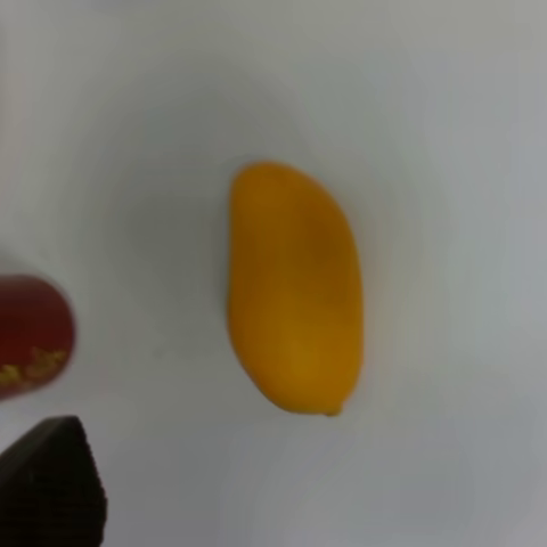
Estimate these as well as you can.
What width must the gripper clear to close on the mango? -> I'd say 0.064 m.
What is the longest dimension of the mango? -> Roughly 0.118 m.
